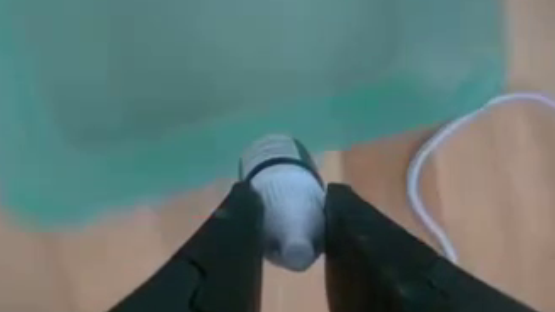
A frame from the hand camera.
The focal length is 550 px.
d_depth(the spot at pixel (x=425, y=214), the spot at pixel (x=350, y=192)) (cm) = 18
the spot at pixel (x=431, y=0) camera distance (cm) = 26
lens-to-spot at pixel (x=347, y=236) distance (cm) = 8
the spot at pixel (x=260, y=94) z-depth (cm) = 25
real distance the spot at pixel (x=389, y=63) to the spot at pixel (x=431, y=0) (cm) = 3
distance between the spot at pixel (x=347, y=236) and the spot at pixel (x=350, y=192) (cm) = 2
